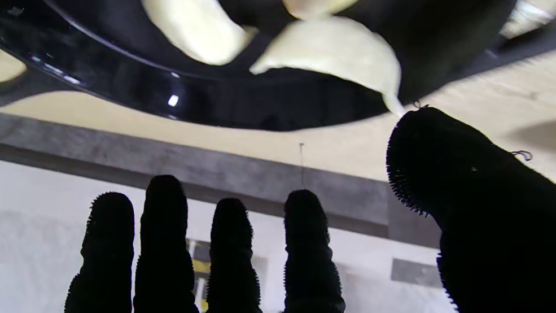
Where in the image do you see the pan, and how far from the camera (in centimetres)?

(81, 62), 17.7 centimetres

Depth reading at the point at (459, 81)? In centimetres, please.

14.1 centimetres

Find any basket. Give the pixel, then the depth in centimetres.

I'd need a view that shows the basket, and this one doesn't.

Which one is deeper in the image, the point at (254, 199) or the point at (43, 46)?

The point at (254, 199)

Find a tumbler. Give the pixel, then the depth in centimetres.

I can't answer that: there isn't a tumbler in the photo.

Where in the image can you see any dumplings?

(331, 51)

